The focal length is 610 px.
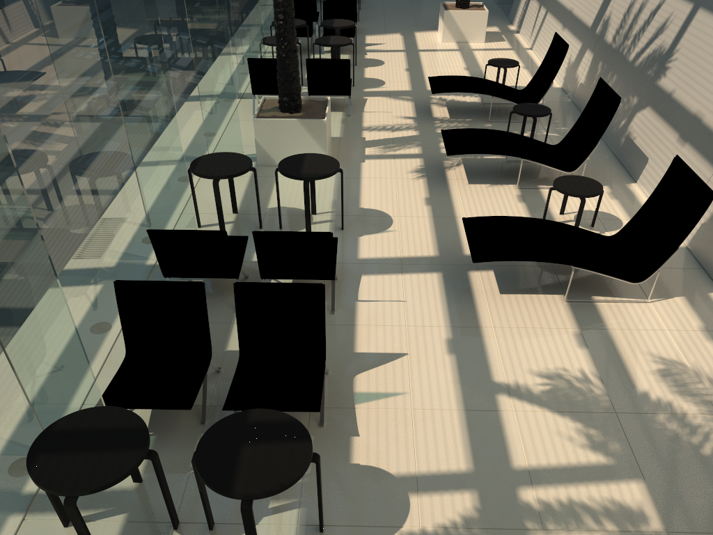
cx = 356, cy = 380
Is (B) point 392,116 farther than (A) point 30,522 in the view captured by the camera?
Yes

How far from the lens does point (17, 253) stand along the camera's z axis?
11.1 feet

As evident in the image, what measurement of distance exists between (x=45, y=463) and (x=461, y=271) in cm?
452

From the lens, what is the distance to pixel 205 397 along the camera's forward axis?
15.7 feet

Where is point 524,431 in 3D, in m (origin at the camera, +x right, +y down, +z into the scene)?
(1.31, 0.40, 4.73)

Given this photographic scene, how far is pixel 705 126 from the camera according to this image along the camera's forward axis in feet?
22.9

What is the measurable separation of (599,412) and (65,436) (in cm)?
391

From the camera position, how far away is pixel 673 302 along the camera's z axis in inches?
239

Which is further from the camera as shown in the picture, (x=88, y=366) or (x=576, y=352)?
(x=576, y=352)

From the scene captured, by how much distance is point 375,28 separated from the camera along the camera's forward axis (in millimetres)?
15072

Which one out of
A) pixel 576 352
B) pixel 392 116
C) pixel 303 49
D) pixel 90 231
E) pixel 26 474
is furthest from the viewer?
pixel 303 49

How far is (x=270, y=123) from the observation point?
8.22 metres

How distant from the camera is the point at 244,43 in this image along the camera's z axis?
10317mm

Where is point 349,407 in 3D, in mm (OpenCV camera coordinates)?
(-54, 216, 4921)

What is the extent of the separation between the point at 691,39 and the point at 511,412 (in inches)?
237

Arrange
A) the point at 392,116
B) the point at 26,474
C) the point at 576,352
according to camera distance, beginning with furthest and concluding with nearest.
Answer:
the point at 392,116, the point at 576,352, the point at 26,474

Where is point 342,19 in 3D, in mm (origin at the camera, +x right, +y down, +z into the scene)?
(-314, -7952, 13365)

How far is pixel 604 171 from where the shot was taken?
335 inches

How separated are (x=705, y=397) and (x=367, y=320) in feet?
9.81

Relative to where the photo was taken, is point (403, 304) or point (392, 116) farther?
point (392, 116)

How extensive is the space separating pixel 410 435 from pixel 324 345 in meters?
1.00

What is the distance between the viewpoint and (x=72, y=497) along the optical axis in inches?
131

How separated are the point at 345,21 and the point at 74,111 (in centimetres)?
925
